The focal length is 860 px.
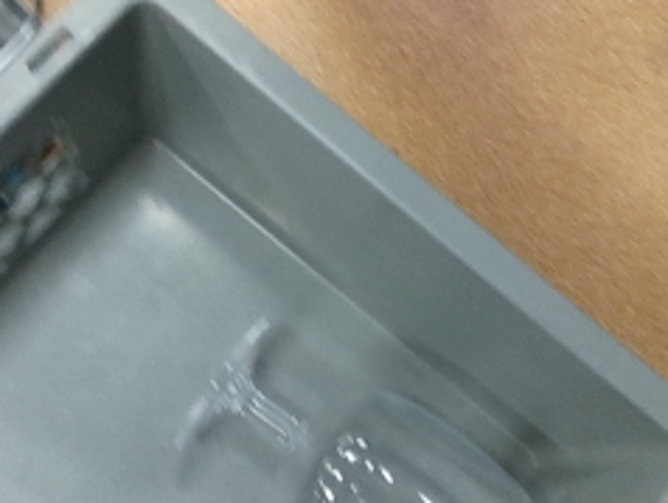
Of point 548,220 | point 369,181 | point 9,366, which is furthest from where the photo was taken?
point 548,220

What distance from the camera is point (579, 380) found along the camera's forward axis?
342 mm

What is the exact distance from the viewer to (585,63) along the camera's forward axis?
1.806 ft

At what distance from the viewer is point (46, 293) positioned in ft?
1.336

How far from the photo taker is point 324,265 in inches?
16.68

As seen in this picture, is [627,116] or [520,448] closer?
[520,448]

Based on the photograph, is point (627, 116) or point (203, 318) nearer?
point (203, 318)

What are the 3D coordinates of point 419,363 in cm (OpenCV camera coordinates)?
(4.3, 5.7, 43.3)

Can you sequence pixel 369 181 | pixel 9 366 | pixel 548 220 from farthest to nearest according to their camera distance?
1. pixel 548 220
2. pixel 9 366
3. pixel 369 181

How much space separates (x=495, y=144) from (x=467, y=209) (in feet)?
0.152

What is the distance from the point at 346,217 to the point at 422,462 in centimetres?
10.9

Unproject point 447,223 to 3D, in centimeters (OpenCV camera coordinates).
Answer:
(4.4, -1.1, 32.9)

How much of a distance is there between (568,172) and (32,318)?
321 mm

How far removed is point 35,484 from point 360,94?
28.0 centimetres

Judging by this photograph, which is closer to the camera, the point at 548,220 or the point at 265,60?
the point at 265,60

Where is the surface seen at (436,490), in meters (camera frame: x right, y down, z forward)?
(0.044, 0.102, 0.364)

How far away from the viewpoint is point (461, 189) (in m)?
0.513

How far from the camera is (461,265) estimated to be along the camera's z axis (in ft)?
1.084

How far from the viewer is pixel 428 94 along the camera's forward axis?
52.4cm

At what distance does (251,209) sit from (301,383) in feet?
0.295

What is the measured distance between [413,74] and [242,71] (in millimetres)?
218

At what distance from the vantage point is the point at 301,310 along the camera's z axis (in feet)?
1.406

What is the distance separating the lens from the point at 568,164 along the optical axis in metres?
0.530
